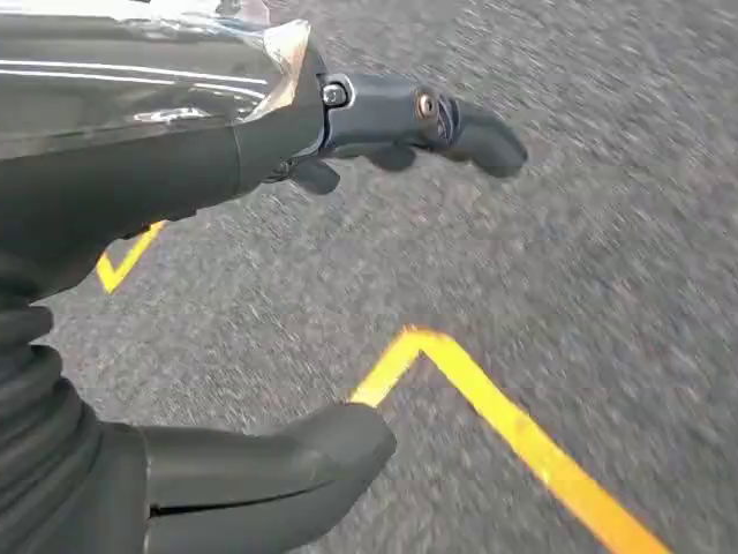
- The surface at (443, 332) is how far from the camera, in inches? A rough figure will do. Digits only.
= 26
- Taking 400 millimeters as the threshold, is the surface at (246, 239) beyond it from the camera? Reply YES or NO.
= YES
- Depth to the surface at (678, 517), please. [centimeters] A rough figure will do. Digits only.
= 46
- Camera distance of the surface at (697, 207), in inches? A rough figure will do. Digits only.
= 21
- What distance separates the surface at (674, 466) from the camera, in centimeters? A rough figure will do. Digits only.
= 47
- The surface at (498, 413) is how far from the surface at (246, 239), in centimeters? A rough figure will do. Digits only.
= 54
